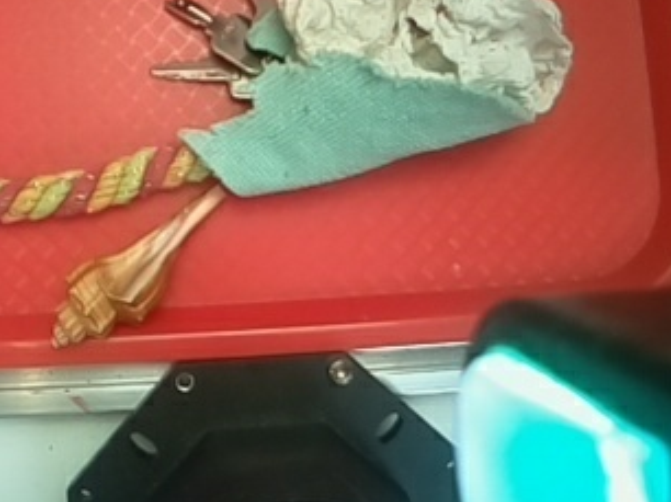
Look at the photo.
Q1. What's the camera's distance to the crumpled paper seen at <439, 20>? No need to be exact. Spell it out.
A1. Twenty-nine centimetres.

Q2. Depth estimate for the shell seen at <128, 281>, please. No need to be exact. Spell it out.
A2. Twenty-seven centimetres.

Q3. How far away from the viewer does the cloth seen at <340, 128> sit? No need to be exact. Spell it out.
A3. Twenty-nine centimetres.

Q4. Seen from the camera, which is farther off, the point at <577, 222> or the tray seen at <200, 336>?
A4. The point at <577, 222>.

Q5. Depth of the point at <117, 266> from the viewer? No need to be exact. Spell it out.
A5. Twenty-seven centimetres.

Q6. I'd like the distance from the camera to the keys seen at <215, 40>. No need to be exact. Spell it out.
A6. Twenty-nine centimetres.

Q7. Estimate depth: the point at <360, 231>. No need to be exact. Spell it out.
A7. Thirty-one centimetres.

